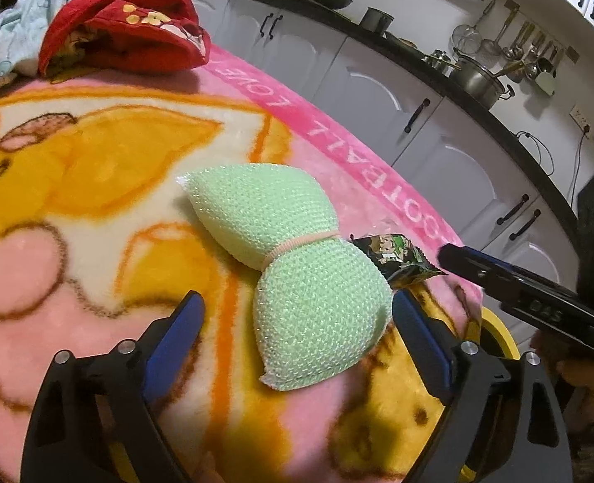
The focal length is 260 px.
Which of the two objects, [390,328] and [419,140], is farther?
[419,140]

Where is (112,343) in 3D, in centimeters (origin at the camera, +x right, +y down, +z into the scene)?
(-7.9, 4.5, 8.2)

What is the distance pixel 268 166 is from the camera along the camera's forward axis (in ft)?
0.495

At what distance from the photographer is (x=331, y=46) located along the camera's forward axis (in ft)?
2.319

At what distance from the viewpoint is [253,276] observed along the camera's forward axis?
0.136m

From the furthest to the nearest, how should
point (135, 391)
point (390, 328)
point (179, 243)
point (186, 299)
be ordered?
point (390, 328), point (179, 243), point (186, 299), point (135, 391)

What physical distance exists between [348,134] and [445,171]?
18.86 inches

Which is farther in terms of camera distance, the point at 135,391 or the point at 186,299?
the point at 186,299

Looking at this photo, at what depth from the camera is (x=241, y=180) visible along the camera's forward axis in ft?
0.427

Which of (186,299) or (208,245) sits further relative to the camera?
(208,245)

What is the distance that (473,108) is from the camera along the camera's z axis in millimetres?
499

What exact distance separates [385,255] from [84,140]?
242 mm

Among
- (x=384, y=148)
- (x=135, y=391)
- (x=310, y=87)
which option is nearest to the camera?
(x=135, y=391)

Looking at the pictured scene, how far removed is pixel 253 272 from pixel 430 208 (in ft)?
0.879

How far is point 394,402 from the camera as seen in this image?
12.1cm

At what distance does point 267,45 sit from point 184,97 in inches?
38.00

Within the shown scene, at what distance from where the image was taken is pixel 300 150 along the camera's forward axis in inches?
9.42

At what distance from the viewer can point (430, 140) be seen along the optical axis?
2.070 ft

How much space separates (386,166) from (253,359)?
0.296 meters

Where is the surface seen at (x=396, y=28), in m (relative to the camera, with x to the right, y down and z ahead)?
(0.517, -1.084, 0.898)

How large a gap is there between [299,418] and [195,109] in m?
0.257

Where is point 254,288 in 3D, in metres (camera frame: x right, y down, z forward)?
(-0.022, 0.025, 0.132)

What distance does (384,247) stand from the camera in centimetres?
18.0
